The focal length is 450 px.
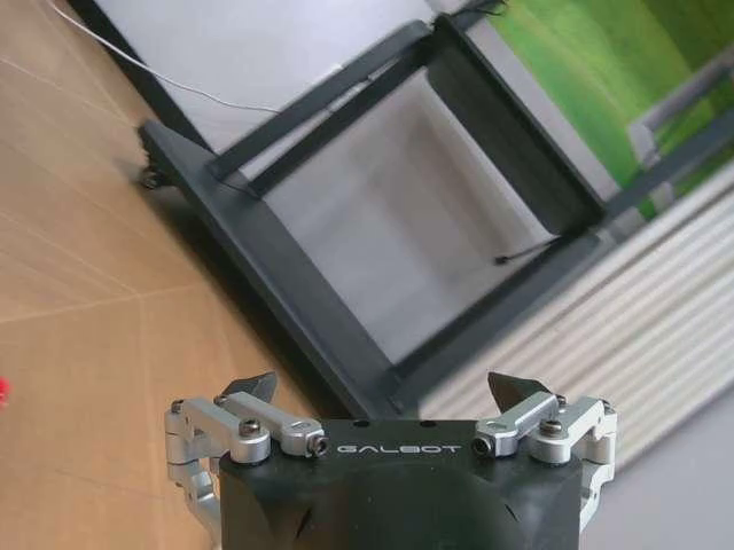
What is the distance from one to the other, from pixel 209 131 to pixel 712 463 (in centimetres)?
129.8

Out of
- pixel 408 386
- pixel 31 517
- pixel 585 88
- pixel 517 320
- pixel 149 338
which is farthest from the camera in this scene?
pixel 585 88

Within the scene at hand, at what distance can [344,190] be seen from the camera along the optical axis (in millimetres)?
1096

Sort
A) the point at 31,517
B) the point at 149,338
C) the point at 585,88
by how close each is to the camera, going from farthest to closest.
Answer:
the point at 585,88 → the point at 149,338 → the point at 31,517

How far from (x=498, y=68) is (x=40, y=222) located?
3.281 ft

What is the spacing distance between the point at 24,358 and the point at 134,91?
0.98m

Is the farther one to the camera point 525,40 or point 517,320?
point 525,40

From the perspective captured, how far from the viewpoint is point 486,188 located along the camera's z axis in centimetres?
107.8

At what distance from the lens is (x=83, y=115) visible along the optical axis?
2.335 feet

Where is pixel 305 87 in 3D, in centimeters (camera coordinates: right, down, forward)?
(-13.9, -46.8, 109.2)

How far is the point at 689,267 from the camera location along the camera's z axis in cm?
92.4

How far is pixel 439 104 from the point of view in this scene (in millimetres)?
1075

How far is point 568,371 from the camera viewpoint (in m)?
0.94

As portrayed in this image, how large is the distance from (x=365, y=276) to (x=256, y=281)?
1.577 ft

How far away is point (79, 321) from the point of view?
15.24 inches

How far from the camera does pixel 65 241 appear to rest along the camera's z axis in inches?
17.64

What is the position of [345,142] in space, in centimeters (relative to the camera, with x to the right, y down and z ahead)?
(-4.0, -33.2, 109.0)

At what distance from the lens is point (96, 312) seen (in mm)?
415

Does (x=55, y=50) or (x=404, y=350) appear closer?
(x=55, y=50)

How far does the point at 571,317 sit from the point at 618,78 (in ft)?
1.92

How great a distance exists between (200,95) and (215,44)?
0.13 m

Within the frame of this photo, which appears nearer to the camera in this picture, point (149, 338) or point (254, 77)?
point (149, 338)

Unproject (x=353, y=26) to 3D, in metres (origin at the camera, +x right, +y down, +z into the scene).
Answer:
(-0.021, -0.610, 1.077)
